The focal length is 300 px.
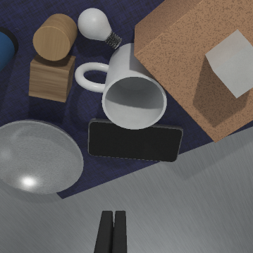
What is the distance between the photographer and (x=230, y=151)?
0.48 m

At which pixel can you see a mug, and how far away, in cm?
(127, 94), 40.7 cm

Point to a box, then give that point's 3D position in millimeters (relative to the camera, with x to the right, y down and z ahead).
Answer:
(210, 20), at (77, -97, 267)

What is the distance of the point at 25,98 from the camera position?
0.44m

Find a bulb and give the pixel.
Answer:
(97,27)

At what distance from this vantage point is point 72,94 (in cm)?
43.1

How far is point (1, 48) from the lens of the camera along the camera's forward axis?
13.68 inches

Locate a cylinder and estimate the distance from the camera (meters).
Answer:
[55,37], 0.330 meters

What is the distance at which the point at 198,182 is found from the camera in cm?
52.6

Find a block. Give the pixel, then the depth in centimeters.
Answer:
[51,77], 36.6 centimeters

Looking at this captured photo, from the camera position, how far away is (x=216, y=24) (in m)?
0.27

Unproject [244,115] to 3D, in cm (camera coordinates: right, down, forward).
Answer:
(13.0, -1.2, 32.7)

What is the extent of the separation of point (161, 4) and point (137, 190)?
32.3 cm

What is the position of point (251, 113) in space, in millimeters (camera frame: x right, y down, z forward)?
(136, -14, 325)

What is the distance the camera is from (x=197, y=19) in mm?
267

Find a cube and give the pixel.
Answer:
(237, 64)

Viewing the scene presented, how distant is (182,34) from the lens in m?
0.28
